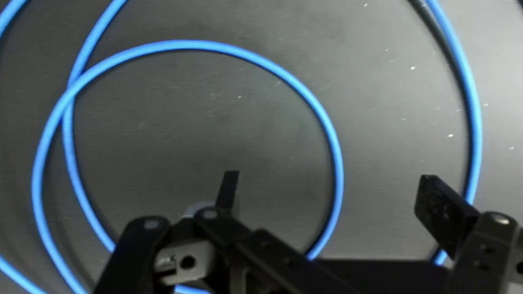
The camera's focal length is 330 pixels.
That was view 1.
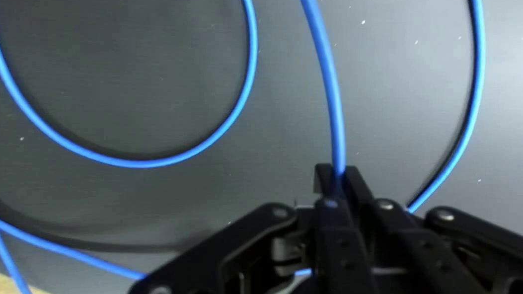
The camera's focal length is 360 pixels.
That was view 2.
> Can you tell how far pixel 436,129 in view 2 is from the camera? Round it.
0.30m.
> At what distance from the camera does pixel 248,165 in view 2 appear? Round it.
0.30m.
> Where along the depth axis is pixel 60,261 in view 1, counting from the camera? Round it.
0.26m.
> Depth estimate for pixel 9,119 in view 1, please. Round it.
0.24m.
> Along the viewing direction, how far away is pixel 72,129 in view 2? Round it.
0.29m.
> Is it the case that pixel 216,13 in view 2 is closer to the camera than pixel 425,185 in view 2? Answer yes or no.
Yes.
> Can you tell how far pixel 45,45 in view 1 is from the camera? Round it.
0.23m.
